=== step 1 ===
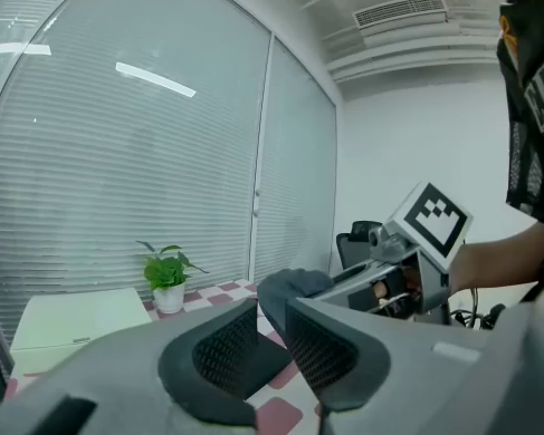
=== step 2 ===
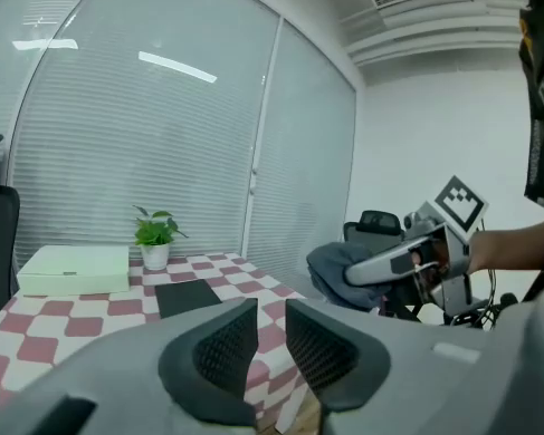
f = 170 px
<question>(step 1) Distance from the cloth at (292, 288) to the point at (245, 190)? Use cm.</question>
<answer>I get 70.0 centimeters.</answer>
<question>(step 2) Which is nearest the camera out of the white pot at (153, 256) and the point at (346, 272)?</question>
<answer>The point at (346, 272) is closest.</answer>
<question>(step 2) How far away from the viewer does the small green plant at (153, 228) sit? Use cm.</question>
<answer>Approximately 52.6 centimeters.</answer>
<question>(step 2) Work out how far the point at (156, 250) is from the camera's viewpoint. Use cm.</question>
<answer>I'd say 49.3 centimeters.</answer>
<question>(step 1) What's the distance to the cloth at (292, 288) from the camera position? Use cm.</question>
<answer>The depth is 16.3 centimeters.</answer>
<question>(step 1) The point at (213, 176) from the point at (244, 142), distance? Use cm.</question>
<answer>It's about 24.6 centimeters.</answer>
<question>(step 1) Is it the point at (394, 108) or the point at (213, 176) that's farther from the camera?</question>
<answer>the point at (394, 108)</answer>
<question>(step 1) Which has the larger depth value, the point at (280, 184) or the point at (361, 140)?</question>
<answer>The point at (361, 140) sits farther back.</answer>
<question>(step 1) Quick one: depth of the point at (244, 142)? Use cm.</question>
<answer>I'd say 78.6 centimeters.</answer>
